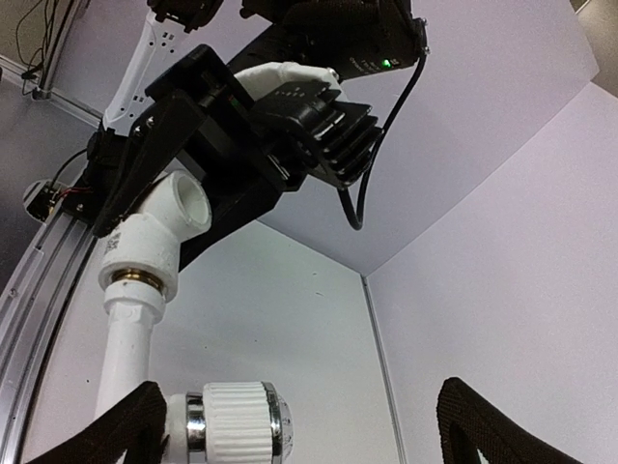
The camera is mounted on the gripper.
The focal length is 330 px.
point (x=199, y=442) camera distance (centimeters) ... 9.0
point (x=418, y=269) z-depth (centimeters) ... 91.5
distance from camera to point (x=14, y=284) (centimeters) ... 34.1
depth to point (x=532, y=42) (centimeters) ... 56.9
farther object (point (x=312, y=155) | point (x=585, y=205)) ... point (x=585, y=205)
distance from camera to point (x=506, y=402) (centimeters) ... 54.3
